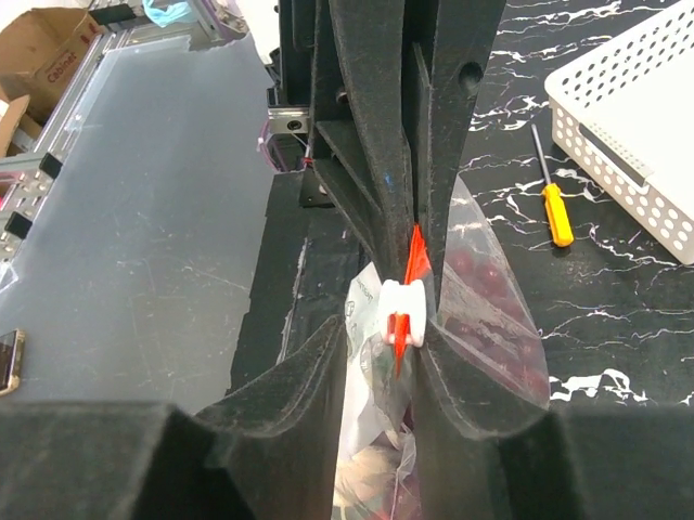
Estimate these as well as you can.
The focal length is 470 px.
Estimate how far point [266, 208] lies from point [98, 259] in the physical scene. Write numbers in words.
Twenty-four centimetres.
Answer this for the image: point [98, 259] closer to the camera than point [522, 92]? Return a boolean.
False
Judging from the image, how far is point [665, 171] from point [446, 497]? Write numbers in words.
Forty-eight centimetres.
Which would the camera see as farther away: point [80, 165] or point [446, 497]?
Point [80, 165].
